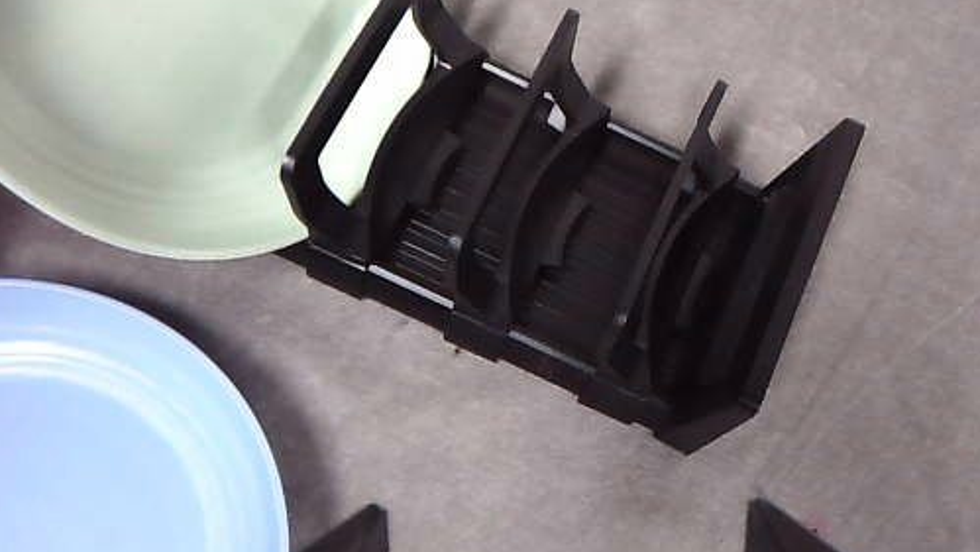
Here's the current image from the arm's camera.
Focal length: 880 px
Suppose the picture is shown in a mirror. Does the blue plate at (103, 497) then appear on the left?
no
If you stood in front of the camera looking at it, would the pale green plate at (146, 12) be on your left?
no
